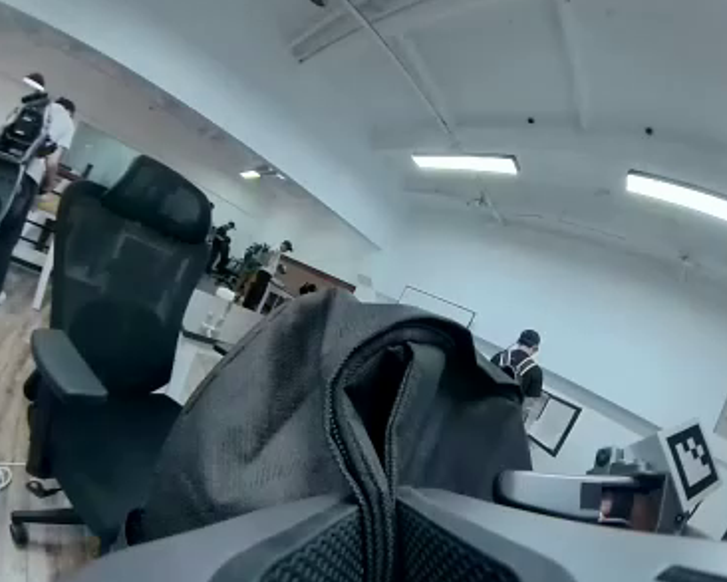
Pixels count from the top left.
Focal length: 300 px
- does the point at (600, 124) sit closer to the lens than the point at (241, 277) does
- yes
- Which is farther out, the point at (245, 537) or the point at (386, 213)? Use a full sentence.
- Between the point at (245, 537) and the point at (386, 213), the object deeper in the scene is the point at (386, 213).
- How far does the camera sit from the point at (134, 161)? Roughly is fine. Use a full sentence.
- Judging by eye, the point at (134, 161) is 0.7 m from the camera.
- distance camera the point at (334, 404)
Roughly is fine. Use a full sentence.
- The camera is separated from the point at (334, 404) by 0.1 m.
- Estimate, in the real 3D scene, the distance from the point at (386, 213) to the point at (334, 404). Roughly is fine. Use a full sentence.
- The point at (386, 213) and the point at (334, 404) sit about 4.9 m from each other.
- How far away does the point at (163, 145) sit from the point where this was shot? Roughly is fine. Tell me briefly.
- The point at (163, 145) sits 4.5 m from the camera.
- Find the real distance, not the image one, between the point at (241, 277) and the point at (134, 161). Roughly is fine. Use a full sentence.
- The actual distance between the point at (241, 277) and the point at (134, 161) is close to 5.0 m.
